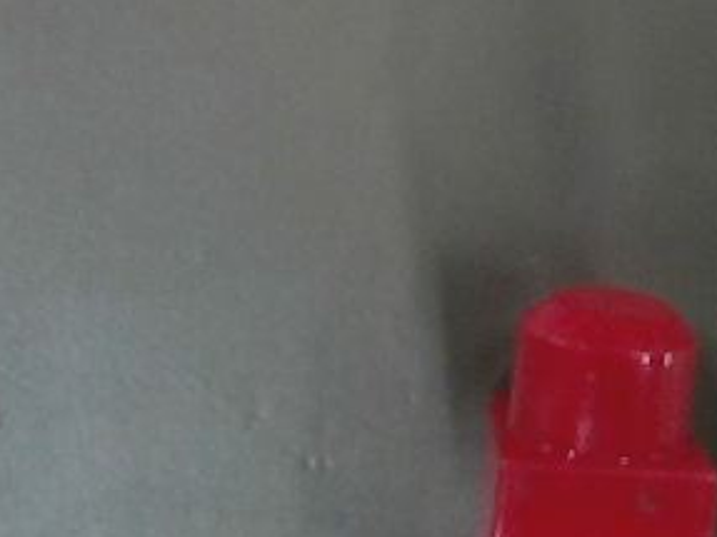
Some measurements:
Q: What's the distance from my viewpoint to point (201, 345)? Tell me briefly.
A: Looking through the camera, point (201, 345) is about 18.9 centimeters away.
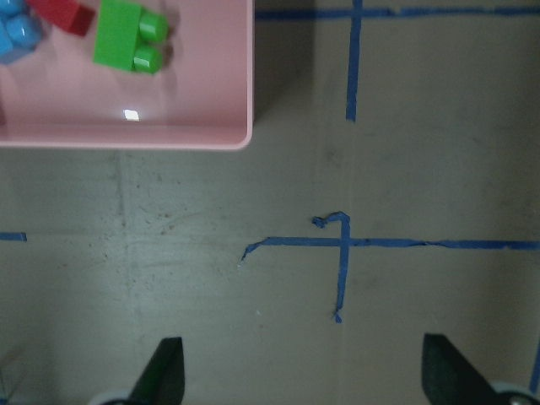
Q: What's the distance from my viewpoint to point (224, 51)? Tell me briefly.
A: Looking through the camera, point (224, 51) is about 38.7 centimeters away.
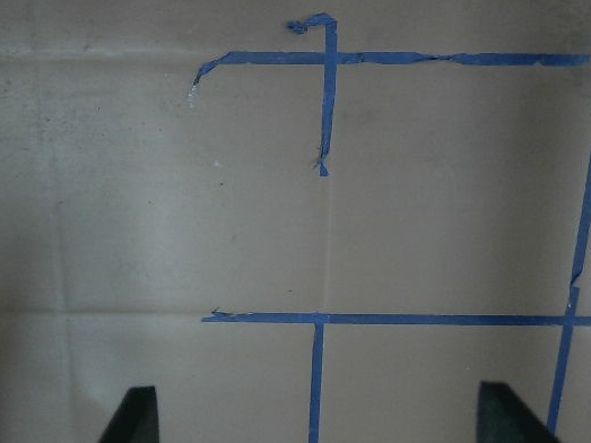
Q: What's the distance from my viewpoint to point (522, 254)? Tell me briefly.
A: Looking through the camera, point (522, 254) is about 49.2 centimeters away.
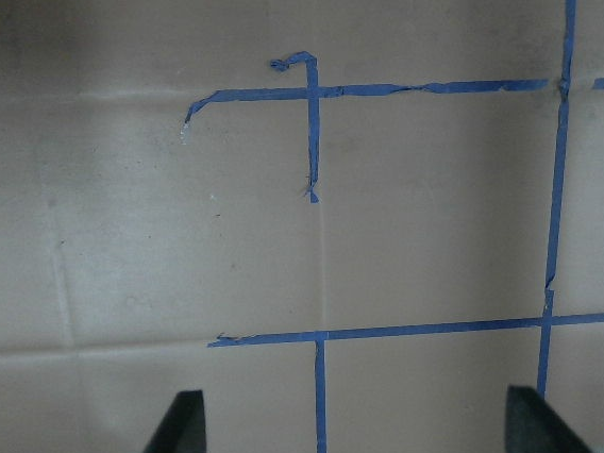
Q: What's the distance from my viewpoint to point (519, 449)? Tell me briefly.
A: Looking through the camera, point (519, 449) is about 13.4 centimeters away.
